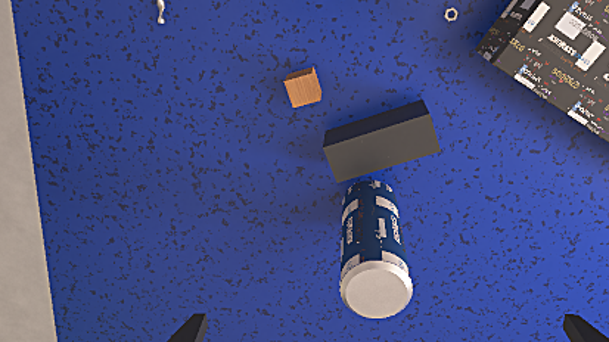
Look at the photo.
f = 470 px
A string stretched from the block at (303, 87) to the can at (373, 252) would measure 14.8 centimetres.
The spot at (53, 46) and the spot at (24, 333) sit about 163.1 centimetres from each other.
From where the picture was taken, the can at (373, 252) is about 34.1 centimetres away.
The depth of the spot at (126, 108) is 44.0 centimetres.
